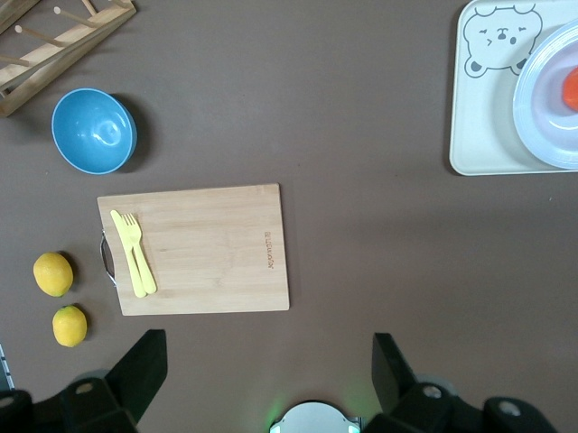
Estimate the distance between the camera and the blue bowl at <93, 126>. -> 59.3 centimeters.
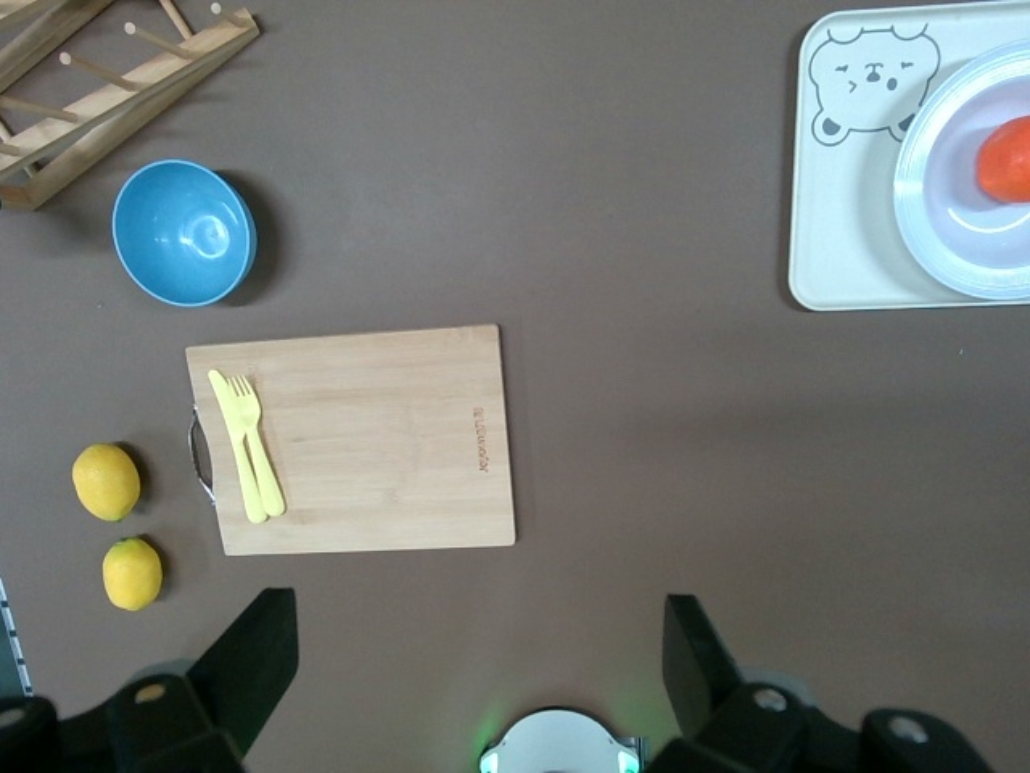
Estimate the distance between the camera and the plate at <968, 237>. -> 59.3 centimeters.
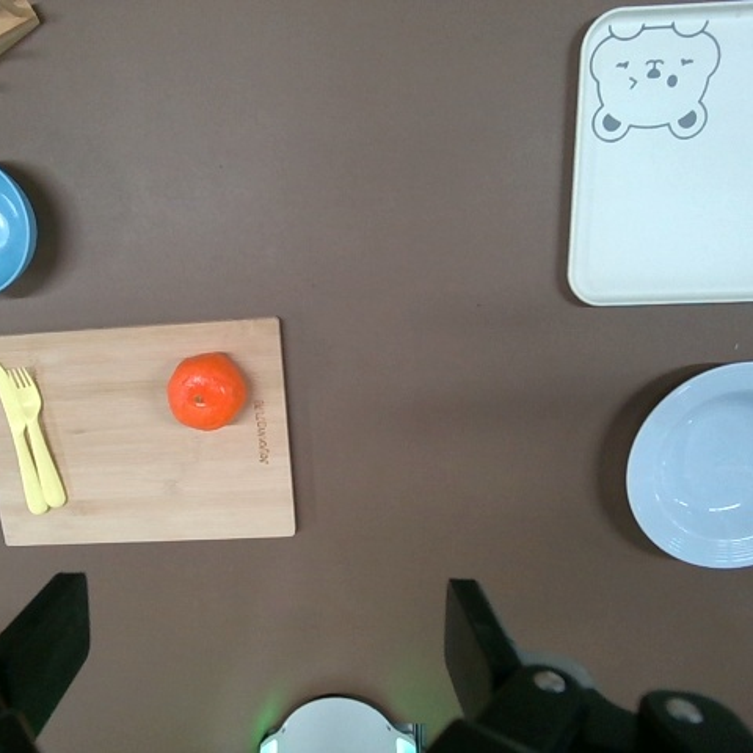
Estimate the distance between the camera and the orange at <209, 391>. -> 57.6 centimeters.
